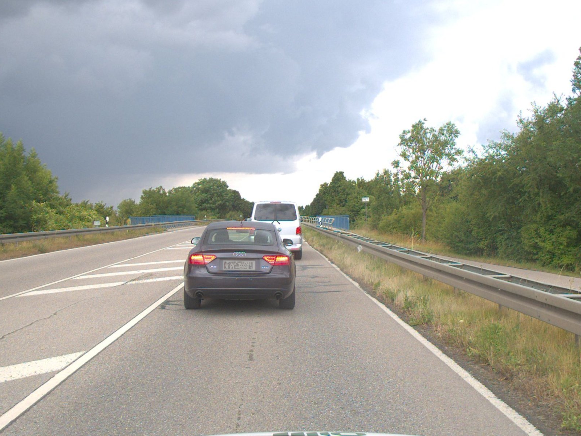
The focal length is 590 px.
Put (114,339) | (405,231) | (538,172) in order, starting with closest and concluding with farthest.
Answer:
(114,339) → (538,172) → (405,231)

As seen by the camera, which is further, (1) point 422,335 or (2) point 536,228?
(2) point 536,228

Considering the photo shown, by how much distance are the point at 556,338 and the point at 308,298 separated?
18.2 ft

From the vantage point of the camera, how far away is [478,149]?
2053cm

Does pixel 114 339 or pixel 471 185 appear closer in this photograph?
pixel 114 339

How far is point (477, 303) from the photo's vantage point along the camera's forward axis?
28.5 ft

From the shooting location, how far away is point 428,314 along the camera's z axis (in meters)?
8.31

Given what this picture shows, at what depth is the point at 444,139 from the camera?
98.1 feet

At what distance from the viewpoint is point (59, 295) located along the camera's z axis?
36.8 ft

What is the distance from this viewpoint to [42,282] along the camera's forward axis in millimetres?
13280

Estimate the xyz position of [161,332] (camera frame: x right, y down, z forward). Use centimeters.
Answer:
(-169, 143, 771)

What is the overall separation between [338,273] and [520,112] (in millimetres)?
8008

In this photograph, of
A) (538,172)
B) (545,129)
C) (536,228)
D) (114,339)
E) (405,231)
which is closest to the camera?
(114,339)

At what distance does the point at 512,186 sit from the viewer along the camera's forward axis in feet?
66.7

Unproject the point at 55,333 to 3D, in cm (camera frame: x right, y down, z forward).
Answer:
(-303, 142, 753)

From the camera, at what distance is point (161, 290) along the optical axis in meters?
12.0

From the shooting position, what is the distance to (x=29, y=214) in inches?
1191

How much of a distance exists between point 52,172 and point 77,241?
39.4ft

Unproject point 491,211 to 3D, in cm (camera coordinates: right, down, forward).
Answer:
(705, -22, 2055)

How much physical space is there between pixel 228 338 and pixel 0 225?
2513 centimetres

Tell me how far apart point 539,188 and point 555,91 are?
122 inches

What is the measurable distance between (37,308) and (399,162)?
2576cm

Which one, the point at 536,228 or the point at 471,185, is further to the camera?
the point at 471,185
